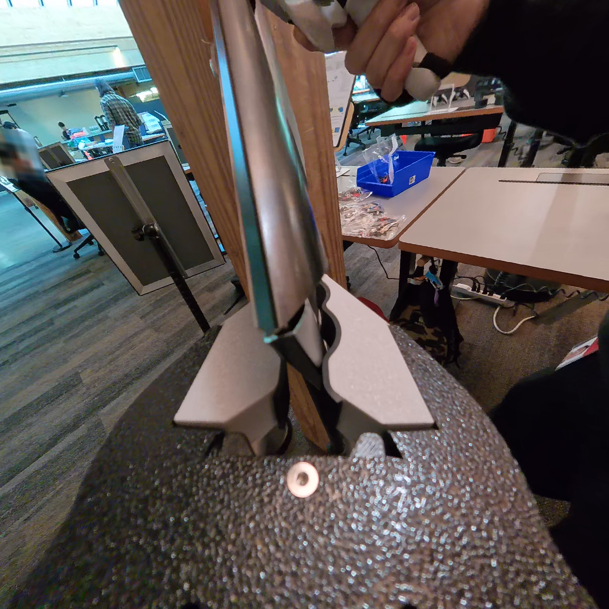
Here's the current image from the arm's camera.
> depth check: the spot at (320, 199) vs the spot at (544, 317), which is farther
the spot at (544, 317)
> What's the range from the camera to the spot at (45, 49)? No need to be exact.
approx. 4.1 m
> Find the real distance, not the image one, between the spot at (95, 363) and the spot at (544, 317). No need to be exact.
approx. 2.8 m
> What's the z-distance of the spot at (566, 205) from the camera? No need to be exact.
approx. 0.8 m
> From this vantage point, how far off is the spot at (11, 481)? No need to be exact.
approx. 1.3 m
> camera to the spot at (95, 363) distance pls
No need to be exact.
approx. 1.8 m
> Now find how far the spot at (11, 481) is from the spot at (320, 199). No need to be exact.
approx. 2.0 m
